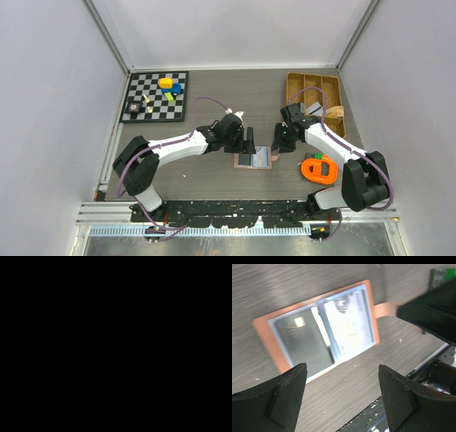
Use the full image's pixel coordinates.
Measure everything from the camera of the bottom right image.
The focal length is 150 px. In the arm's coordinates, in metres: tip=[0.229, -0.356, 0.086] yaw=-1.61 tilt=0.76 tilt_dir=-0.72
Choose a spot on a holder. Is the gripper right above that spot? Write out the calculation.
Holder: pixel (263, 335)
Going straight down, the gripper lands at: (317, 349)
Error right in the picture ≈ -0.060 m
Error up in the picture ≈ 0.026 m
Picture right, in the arm's axes = (cos(yaw), sin(yaw)) = (cos(-1.61), sin(-1.61)) = (-0.039, -0.999)
Picture up, in the arm's axes = (-sin(yaw), cos(yaw)) = (0.999, -0.039)
Move = error right × picture right + error up × picture up = -0.060 × (-0.039, -0.999) + 0.026 × (0.999, -0.039) = (0.028, 0.059) m
Goal = tip + move = (0.229, -0.356) + (0.028, 0.059) = (0.257, -0.297) m
Distance to move = √(0.028² + 0.059²) = 0.065 m
Lined up (within 0.02 m)? 0.065 ≥ 0.02, so no
